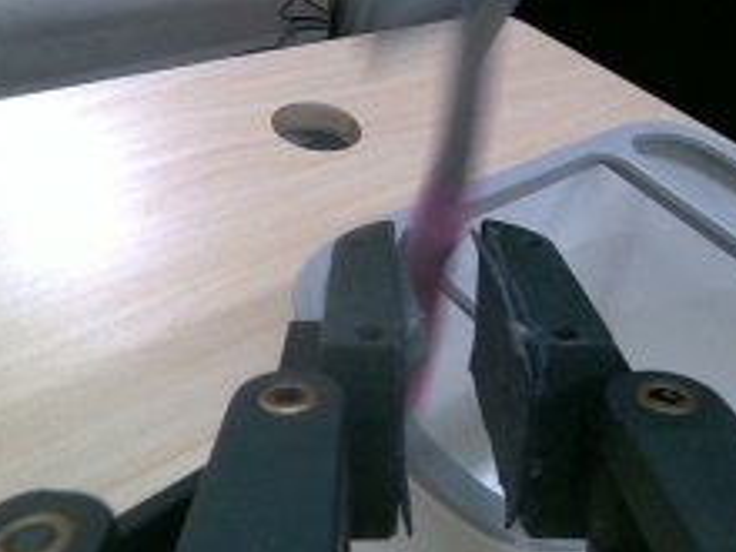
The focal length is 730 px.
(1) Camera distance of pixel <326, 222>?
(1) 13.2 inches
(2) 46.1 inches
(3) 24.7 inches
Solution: 1
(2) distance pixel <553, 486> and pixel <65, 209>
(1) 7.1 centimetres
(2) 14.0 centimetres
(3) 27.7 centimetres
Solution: 3
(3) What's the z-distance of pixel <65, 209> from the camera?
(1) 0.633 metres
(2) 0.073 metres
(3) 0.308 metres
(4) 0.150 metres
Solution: 3
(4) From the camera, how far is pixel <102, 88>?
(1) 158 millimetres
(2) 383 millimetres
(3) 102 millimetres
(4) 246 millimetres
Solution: 2
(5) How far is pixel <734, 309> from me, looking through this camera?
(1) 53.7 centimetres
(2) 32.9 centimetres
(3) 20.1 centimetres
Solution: 3
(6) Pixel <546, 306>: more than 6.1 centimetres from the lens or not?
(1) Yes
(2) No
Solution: 1
